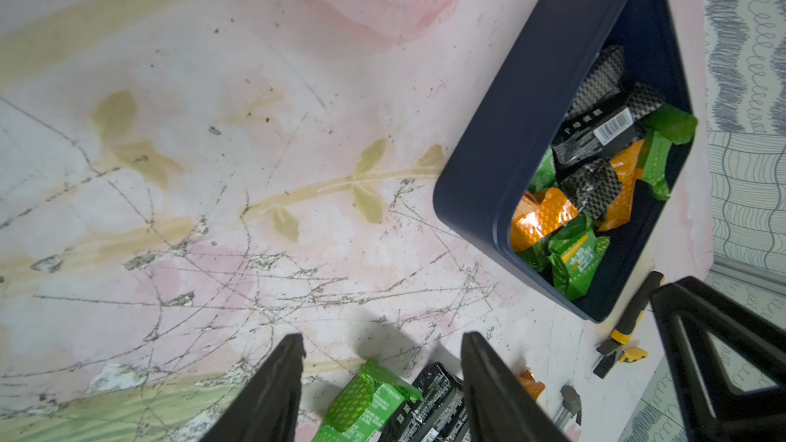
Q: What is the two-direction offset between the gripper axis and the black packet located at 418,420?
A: In the tool frame, pointing the fingers straight at the black packet located at 418,420 calls for a shift of 28 mm to the right and 162 mm down.
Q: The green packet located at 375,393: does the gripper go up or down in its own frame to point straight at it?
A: In the gripper frame, the vertical direction toward the green packet located at 375,393 is down.
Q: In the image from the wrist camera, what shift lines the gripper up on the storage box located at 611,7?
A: Go 129 mm to the right and 98 mm up.
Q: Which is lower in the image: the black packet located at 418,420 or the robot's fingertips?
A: The black packet located at 418,420 is lower in the image.
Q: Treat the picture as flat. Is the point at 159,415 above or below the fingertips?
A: The point at 159,415 appears below the fingertips in the picture.
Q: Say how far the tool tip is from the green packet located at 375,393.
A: Around 121 mm to the green packet located at 375,393.
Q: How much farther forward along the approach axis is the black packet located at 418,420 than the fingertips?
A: About 60 mm, forward only.
